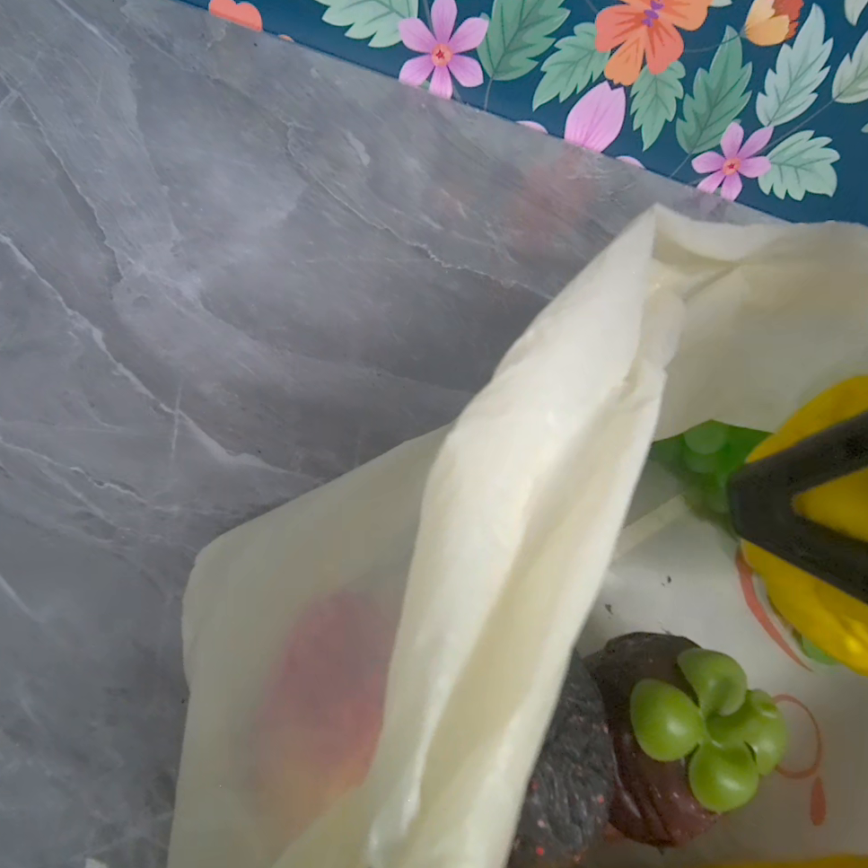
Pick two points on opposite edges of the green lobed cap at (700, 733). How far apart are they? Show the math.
Real span ≈ 3.1 cm
Edge pixels: (674, 760), (747, 687)
Span in the image = √((747 − 674)² + (760 − 687)²) = 103 px
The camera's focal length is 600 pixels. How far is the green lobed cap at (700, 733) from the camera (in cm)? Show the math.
Depth = focal length × real span ÷ span in the image = 600 × 3.1 ÷ 103 = 18.1 cm
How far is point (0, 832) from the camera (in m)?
0.155
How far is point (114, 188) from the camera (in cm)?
26.6
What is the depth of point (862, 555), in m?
0.126
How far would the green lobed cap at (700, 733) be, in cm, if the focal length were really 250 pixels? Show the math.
Depth = focal length × real span ÷ span in the image = 250 × 3.1 ÷ 103 = 7.5 cm
